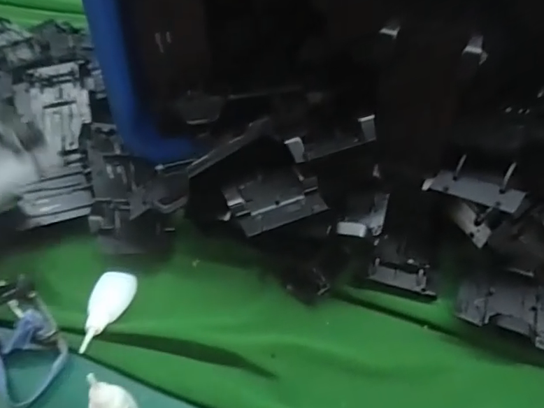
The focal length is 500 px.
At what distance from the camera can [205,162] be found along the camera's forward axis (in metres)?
0.47

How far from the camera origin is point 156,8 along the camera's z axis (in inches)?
19.60

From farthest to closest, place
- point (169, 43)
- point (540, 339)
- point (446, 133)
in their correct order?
point (169, 43), point (446, 133), point (540, 339)

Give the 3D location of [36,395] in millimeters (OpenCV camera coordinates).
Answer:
(-195, 158, 410)

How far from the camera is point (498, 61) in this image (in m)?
0.49

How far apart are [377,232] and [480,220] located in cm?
10.0

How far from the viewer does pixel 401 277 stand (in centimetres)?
45.6

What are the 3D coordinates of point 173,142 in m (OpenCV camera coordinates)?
(-0.111, -0.069, 0.559)

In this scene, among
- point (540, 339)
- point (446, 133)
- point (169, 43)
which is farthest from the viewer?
point (169, 43)

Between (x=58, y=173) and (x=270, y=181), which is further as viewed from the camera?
(x=58, y=173)

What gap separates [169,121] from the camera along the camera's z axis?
548mm

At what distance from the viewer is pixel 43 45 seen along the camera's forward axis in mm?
702

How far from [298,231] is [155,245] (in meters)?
0.14

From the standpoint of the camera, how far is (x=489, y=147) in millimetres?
431

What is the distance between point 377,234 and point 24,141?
0.28 metres

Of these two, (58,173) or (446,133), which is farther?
(58,173)

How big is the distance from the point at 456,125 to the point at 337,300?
0.630 feet

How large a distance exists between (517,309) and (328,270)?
164 mm

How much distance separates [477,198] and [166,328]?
0.954 ft

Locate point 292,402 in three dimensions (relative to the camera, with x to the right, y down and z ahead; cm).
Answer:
(1.6, 15.7, 39.4)

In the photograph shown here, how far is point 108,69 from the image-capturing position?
502 mm

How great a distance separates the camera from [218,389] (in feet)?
1.34

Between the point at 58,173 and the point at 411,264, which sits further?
the point at 58,173
